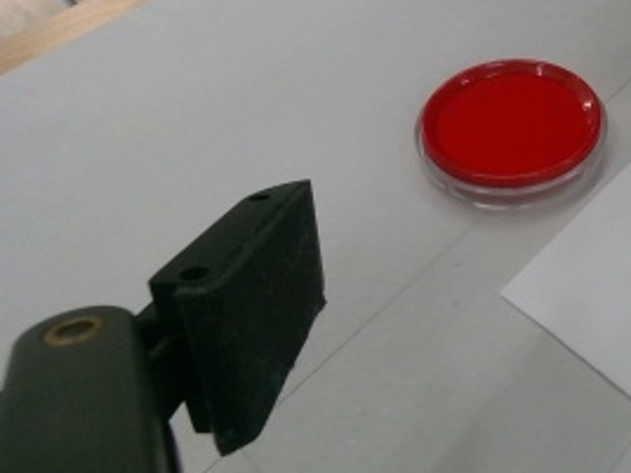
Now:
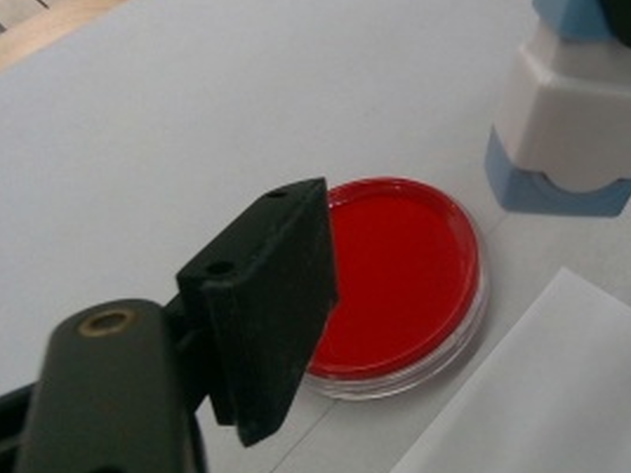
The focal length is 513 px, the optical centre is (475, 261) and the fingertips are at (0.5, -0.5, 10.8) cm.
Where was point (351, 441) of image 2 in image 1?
[498, 237]
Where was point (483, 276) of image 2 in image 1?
[604, 132]
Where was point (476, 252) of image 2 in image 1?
[599, 115]
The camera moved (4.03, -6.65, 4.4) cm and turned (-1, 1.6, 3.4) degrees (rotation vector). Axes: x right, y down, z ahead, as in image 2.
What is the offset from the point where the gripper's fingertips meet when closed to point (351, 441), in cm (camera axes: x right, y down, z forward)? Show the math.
Match in image 1: (498, 237)
Lens distortion: small
Corrected for the turn = (498, 237) rotated by (1, -1.6, -3.4) degrees = (482, 227)
Disparity in y = 227 - 441 = -214 px
Pixels from centre = 227 - 261 = -34 px
Depth = (focal length * move down - pixels from centre * move ahead) / disparity = (513 * (-6.65) - (-34) * 4.4) / (-214) = (-3411.45 - (-149.6)) / (-214) = -3261.85 / (-214) = 15.2 cm
Right of the camera = (x - centre x) * depth / focal length = (351 - 475) * 15.2 / 513 = -3.7 cm
Down from the camera = (y - centre y) * depth / focal length = (441 - 261) * 15.2 / 513 = 5.3 cm
Offset = (right, down, depth) - fingertips = (-3.7, 5.3, 15.2) - (0.5, -0.5, 10.8) = (-4.2, 5.8, 4.4) cm
If I closed now, would that point be between the fingertips? no
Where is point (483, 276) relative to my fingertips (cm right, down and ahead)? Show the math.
Match in image 1: (604, 132)
Lens distortion: small
Corrected for the turn = (604, 132) rotated by (1, -1.6, -3.4) degrees = (581, 116)
Disparity in y = 116 - 276 = -160 px
Pixels from centre = 116 - 261 = -145 px
Depth = (focal length * move down - pixels from centre * move ahead) / disparity = (513 * (-6.65) - (-145) * 4.4) / (-160) = (-3411.45 - (-638)) / (-160) = -2773.45 / (-160) = 17.3 cm
Right of the camera = (x - centre x) * depth / focal length = (483 - 475) * 17.3 / 513 = 0.3 cm
Down from the camera = (y - centre y) * depth / focal length = (276 - 261) * 17.3 / 513 = 0.5 cm
Offset = (right, down, depth) - fingertips = (0.3, 0.5, 17.3) - (0.5, -0.5, 10.8) = (-0.2, 1.0, 6.5) cm
If I closed now, would that point be between the fingertips? no
